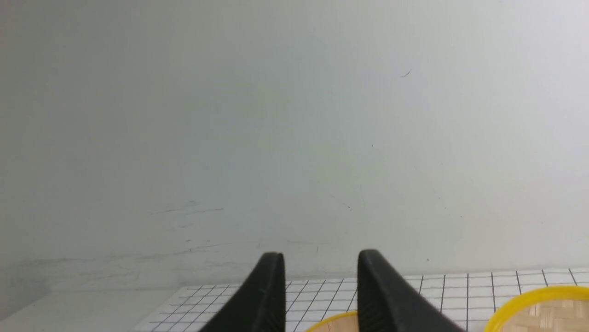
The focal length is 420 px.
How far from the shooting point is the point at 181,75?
103.5 cm

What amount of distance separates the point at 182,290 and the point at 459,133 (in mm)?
909

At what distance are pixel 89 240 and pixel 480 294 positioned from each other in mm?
1164

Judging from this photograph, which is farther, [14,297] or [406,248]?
[14,297]

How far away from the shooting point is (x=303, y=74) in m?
0.92

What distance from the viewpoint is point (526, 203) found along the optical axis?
2.765 ft

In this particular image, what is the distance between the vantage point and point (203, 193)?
113.9cm

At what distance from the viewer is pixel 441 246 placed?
0.94m

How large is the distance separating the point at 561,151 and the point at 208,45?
0.78m

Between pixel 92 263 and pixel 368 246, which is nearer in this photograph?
pixel 368 246

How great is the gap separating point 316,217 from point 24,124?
955mm

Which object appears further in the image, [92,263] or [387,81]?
[92,263]

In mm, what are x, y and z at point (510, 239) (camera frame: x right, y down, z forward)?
(432, 137, 877)

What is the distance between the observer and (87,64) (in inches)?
44.25

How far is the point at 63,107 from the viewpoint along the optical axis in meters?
1.20

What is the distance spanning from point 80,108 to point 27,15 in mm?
280

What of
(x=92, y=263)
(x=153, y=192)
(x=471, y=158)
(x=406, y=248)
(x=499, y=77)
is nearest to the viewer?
(x=499, y=77)

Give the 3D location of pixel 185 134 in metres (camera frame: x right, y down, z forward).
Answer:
(-0.308, -0.101, 1.093)

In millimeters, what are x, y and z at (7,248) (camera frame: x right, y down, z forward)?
(-1076, 273, 1521)

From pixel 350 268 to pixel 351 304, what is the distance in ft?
0.43

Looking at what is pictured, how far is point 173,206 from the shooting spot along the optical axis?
1.19 metres

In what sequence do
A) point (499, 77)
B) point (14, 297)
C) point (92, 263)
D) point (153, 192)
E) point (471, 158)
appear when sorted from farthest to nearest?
point (14, 297) → point (92, 263) → point (153, 192) → point (471, 158) → point (499, 77)

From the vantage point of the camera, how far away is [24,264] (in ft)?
4.94
